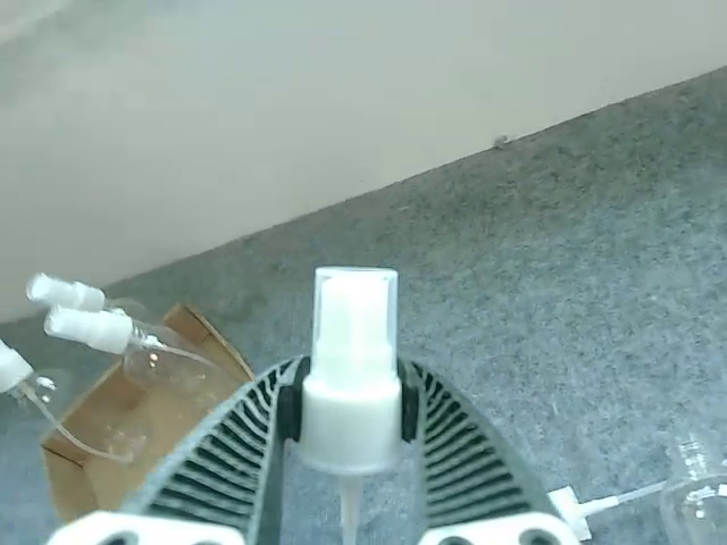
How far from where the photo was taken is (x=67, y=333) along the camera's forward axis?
0.961ft

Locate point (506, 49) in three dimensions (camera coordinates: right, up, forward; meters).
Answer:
(0.097, 0.168, 0.386)

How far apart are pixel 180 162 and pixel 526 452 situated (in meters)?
0.380

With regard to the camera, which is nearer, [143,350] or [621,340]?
[621,340]

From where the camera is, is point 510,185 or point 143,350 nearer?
point 143,350

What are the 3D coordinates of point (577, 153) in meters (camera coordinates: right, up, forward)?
(0.156, 0.093, 0.399)

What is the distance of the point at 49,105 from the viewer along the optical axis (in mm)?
432

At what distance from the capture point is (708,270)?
0.297 metres

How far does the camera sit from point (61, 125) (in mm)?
446

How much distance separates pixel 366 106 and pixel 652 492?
33.3 cm

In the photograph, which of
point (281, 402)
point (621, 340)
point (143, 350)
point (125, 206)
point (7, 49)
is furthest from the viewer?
point (125, 206)

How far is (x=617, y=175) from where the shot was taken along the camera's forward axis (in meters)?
0.369

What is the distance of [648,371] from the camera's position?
276 millimetres

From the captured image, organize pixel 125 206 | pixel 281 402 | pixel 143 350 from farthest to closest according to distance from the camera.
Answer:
pixel 125 206 → pixel 143 350 → pixel 281 402

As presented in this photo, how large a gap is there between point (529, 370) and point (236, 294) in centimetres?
28.2

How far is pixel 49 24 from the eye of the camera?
382 mm

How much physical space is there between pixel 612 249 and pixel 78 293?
1.144 feet

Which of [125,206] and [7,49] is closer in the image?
[7,49]

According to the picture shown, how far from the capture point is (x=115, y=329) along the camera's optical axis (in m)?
0.307

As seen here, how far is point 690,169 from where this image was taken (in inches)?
13.59

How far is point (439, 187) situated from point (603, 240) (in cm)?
15.1

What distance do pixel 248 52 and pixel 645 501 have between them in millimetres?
388

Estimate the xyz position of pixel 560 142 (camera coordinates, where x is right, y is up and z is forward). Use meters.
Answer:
(0.149, 0.106, 0.416)
